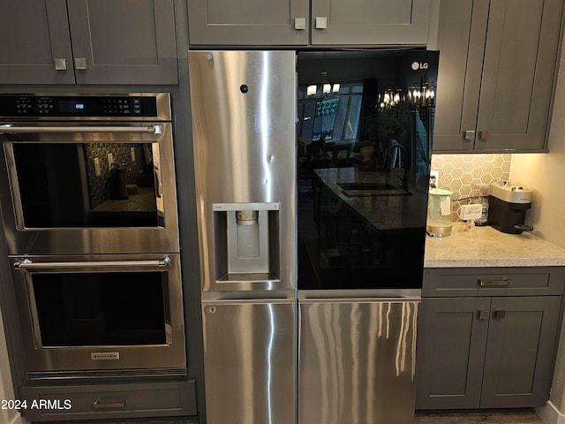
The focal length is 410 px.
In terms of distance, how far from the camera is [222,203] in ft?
5.55

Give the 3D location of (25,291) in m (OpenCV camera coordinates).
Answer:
(-1.19, 0.36, 1.91)

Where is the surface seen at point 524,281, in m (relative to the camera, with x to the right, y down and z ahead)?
(1.16, 0.33, 1.98)

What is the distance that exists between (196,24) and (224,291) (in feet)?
3.66

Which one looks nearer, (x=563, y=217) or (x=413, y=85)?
(x=413, y=85)

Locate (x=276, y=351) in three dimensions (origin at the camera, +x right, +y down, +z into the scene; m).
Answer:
(-0.03, 0.62, 1.84)

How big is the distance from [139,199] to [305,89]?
867mm

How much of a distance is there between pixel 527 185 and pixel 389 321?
1219 millimetres

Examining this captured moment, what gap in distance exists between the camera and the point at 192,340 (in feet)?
6.56

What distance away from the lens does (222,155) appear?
1652mm

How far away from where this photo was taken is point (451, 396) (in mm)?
2102

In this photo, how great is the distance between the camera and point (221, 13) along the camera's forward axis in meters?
1.67

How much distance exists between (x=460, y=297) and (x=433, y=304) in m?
0.14

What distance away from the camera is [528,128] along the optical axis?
2098 mm

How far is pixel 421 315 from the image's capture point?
200 cm

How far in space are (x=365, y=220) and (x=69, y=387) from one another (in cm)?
163

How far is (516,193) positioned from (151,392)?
2.18 m

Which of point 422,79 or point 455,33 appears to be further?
point 455,33

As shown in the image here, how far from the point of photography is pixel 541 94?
6.77 ft

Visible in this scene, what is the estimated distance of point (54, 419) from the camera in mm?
2074
